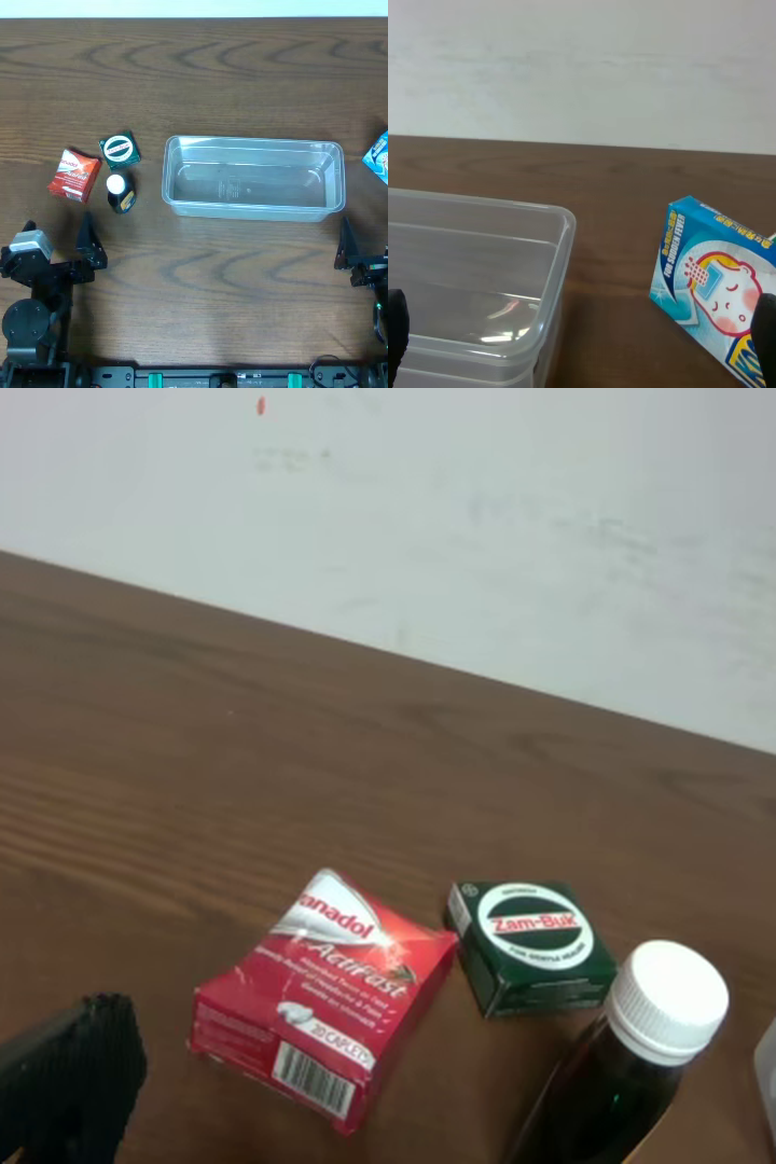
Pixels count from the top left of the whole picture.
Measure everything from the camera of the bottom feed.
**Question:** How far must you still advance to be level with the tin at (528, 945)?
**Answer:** 18.7cm.

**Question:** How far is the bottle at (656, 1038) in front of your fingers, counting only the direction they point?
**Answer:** 6.9cm.

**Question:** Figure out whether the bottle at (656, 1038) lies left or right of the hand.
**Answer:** Right.

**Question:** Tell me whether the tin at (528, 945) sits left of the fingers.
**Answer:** Nope.

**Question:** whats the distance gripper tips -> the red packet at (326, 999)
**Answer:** 17.7cm.

